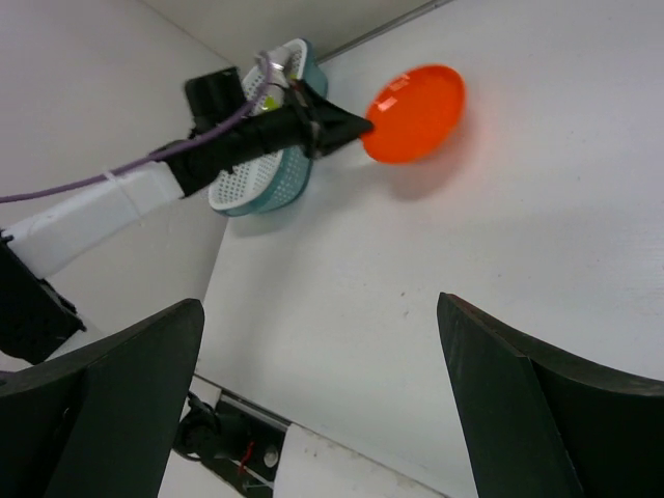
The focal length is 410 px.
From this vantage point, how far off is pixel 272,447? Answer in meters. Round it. In camera coordinates, pixel 272,447 has a depth of 0.61 m.
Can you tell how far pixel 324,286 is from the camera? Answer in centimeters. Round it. Pixel 324,286 lies at roughly 64 cm from the camera.
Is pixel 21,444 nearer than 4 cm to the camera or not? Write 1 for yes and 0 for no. 0
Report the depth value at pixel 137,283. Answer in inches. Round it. Pixel 137,283 is at a depth of 33 in.
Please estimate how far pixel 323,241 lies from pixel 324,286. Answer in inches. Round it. The 3D distance between pixel 323,241 and pixel 324,286 comes to 3 in.
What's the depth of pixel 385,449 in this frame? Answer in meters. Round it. In this image, the depth of pixel 385,449 is roughly 0.48 m.
